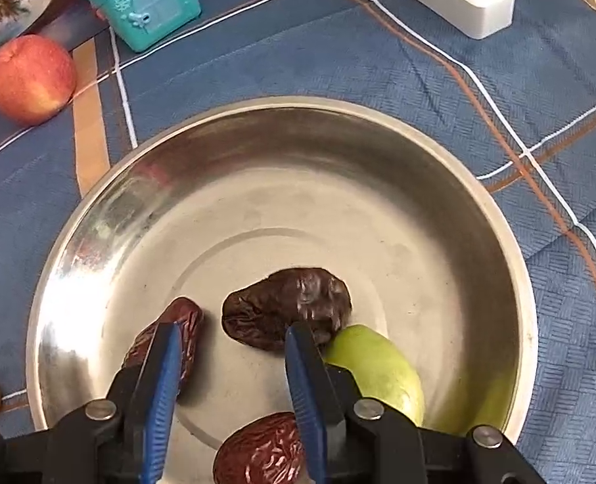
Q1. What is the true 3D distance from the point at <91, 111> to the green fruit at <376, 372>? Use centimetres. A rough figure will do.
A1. 27 centimetres

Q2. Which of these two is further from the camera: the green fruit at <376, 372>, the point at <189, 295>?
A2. The point at <189, 295> lies farther out.

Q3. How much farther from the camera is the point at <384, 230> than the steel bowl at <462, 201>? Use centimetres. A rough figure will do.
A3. The gap is 3 centimetres.

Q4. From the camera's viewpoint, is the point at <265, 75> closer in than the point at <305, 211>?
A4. No

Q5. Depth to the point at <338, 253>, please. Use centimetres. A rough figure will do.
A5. Its depth is about 20 centimetres.

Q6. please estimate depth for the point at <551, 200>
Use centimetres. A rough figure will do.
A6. Looks like 18 centimetres.

